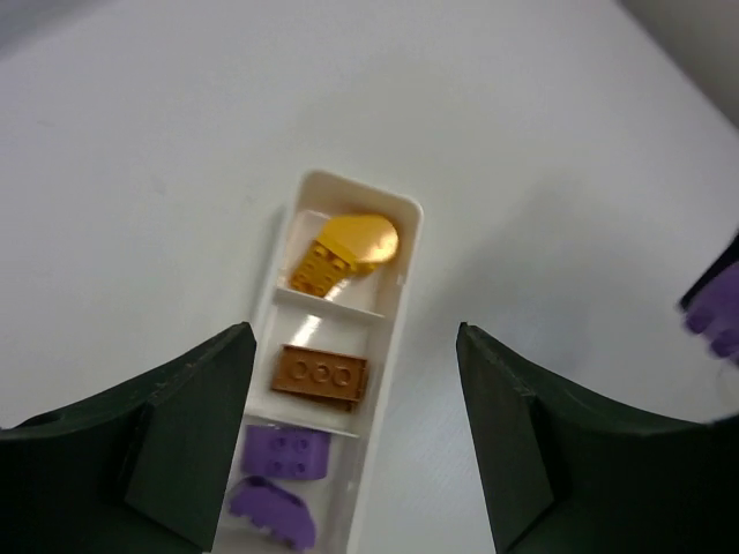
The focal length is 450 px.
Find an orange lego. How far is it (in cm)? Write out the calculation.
Pixel: (352, 245)
Endpoints: (292, 275), (392, 224)
Size in pixels = √((392 - 292)² + (275 - 224)²) = 112 px
Real size ≈ 8.9 cm
Distance = focal length × real size / size in pixels = 450 × 8.9 / 112 = 35.8 cm
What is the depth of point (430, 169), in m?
0.42
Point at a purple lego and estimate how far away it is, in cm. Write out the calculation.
Pixel: (278, 453)
Endpoints: (244, 449), (328, 456)
Size in pixels = √((328 - 244)² + (456 - 449)²) = 84 px
Real size ≈ 5.9 cm
Distance = focal length × real size / size in pixels = 450 × 5.9 / 84 = 31.6 cm
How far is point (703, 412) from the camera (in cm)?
45.2
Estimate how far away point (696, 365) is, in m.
0.46
